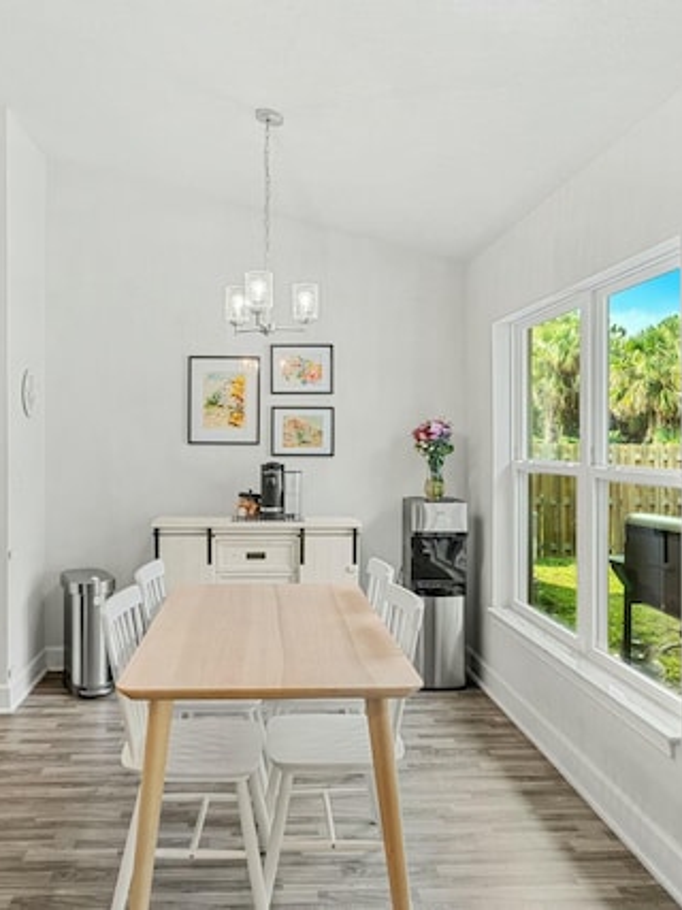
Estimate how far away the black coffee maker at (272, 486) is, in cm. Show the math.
Edges: (273, 460), (272, 518)
Real size: about 33.5 cm
Apparent size = sqrt((273 - 272)^2 + (518 - 460)^2) = 58 px
Focal length: about 830 px
Distance from the camera = focal length * real size / apparent size = 830 * 33.5 / 58 = 479.4 cm
